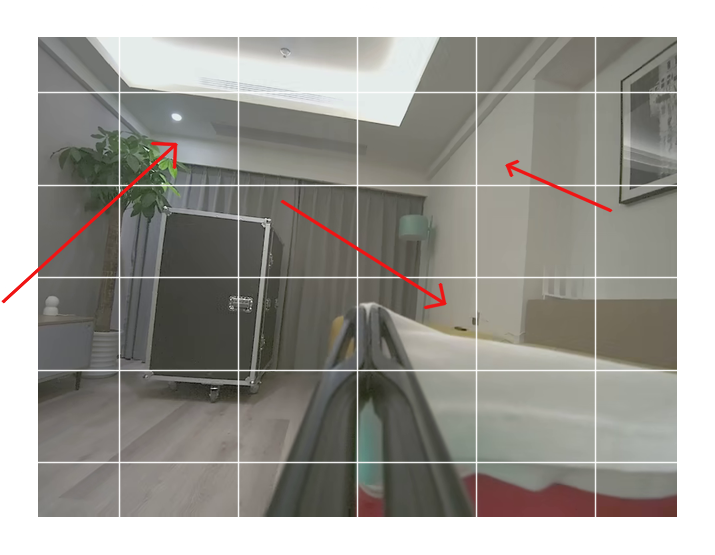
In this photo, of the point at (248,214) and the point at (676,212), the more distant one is the point at (248,214).
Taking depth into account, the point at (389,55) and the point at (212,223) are 161 centimetres apart.
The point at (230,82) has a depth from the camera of 252 centimetres.
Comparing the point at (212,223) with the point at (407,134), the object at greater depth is the point at (407,134).
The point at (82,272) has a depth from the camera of 257 centimetres.
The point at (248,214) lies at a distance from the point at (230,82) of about 123 centimetres.
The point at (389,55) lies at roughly 213 centimetres from the camera.
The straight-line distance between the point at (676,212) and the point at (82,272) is 370 centimetres.
